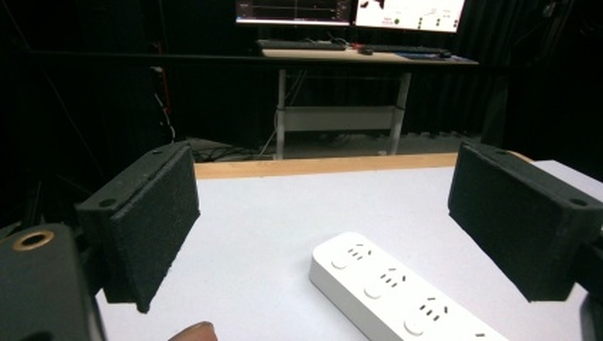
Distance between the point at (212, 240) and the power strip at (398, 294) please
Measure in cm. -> Approximately 21.7 cm.
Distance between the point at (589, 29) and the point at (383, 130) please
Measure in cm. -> Approximately 152.1 cm.
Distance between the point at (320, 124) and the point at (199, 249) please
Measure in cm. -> Approximately 178.6 cm.
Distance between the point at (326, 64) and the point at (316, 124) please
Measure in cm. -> Approximately 86.2 cm.
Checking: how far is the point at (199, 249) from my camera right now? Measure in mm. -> The point at (199, 249) sits about 355 mm away.
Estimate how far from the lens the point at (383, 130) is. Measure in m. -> 2.620 m from the camera.
